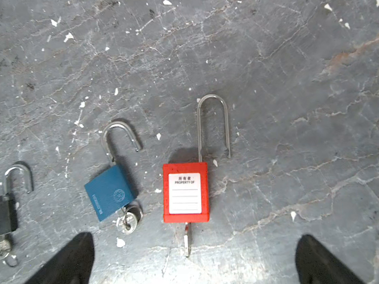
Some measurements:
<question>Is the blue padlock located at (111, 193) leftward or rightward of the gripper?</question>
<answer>left</answer>
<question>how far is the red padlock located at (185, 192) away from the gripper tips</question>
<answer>4.0 in</answer>
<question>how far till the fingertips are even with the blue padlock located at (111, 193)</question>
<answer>3.7 in</answer>
